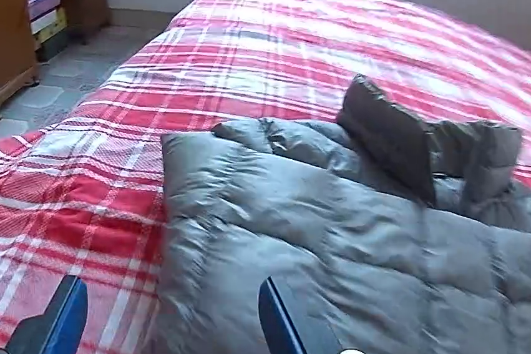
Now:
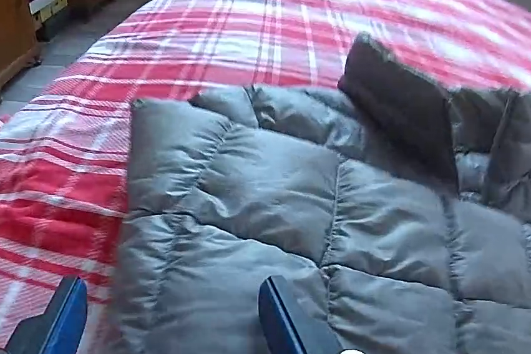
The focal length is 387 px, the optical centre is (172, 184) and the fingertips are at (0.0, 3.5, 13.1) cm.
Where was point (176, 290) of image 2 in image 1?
[214, 270]
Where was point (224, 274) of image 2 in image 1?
[248, 259]
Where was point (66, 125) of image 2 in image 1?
[101, 145]
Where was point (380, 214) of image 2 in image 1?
[365, 219]
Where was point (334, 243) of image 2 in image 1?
[328, 240]
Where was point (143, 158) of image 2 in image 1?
[177, 178]
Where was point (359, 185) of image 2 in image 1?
[349, 198]
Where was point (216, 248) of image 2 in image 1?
[240, 241]
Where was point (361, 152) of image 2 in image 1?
[355, 176]
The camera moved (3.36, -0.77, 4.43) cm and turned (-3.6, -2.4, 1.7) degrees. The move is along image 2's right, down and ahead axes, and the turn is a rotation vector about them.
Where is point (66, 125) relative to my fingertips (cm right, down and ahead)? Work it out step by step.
Match in image 1: (101, 145)
Lens distortion: small
Without the rotation = (101, 145) rotated by (3.6, 2.4, -1.7) degrees = (116, 122)
Disparity in x = 116 - 66 = 50 px
Pixels from centre = 116 - 172 = -56 px
Depth = (focal length × move right - pixels from centre × move ahead) / disparity = (387 × 3.36 - (-56) × 4.43) / 50 = (1300.32 - (-248.08)) / 50 = 1548.4 / 50 = 31.0 cm
Right of the camera ≈ -8.8 cm
Down from the camera ≈ -4.9 cm
Offset = (right, down, depth) - fingertips = (-8.8, -4.9, 31.0) - (0.0, 3.5, 13.1) = (-8.8, -8.4, 17.9) cm
If I closed now, would that point be between the fingertips? no
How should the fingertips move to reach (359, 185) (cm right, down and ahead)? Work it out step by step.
Match in image 1: (349, 198)
Lens distortion: too large to triangulate
Depth by eye ≈ 18.5 cm
Right of the camera ≈ 9.7 cm
Down from the camera ≈ 0.1 cm
Offset = (right, down, depth) - fingertips = (9.7, 0.1, 18.5) - (0.0, 3.5, 13.1) = (9.7, -3.4, 5.4) cm
If I closed now, would that point be between the fingertips? no
